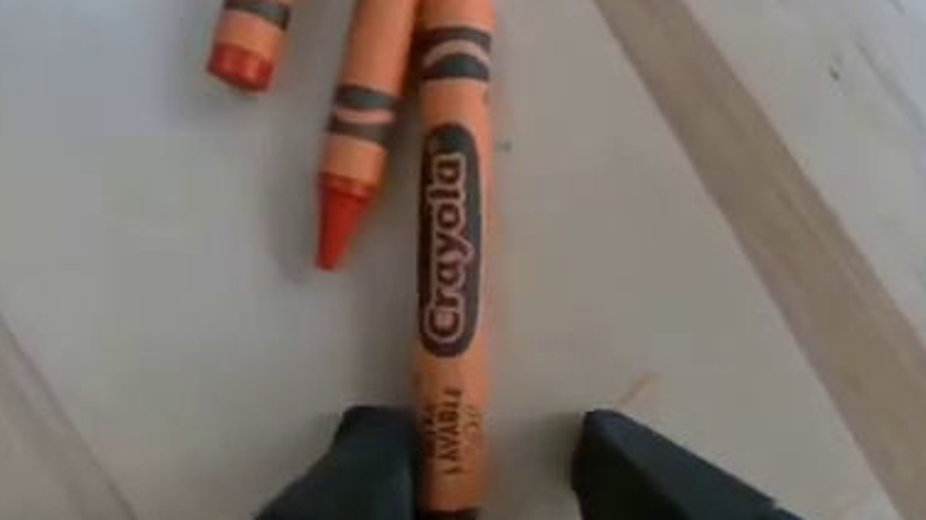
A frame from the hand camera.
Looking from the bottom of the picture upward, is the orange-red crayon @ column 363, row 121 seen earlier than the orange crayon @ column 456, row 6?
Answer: yes
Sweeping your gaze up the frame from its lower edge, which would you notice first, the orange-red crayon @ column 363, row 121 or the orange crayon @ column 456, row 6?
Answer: the orange-red crayon
